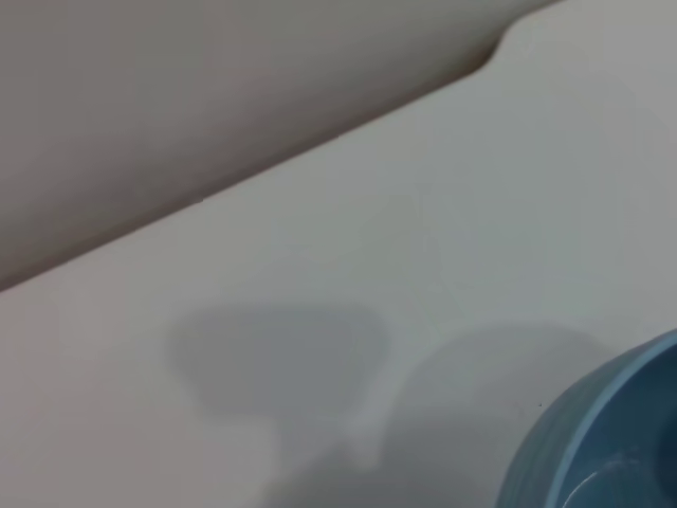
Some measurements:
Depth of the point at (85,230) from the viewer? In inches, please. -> approximately 14.4 in
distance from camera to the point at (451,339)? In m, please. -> approximately 0.309 m
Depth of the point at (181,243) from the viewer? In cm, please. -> approximately 33.3 cm
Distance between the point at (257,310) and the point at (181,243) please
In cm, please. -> approximately 5.6 cm
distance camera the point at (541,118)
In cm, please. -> approximately 38.5 cm
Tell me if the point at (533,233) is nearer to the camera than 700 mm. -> yep
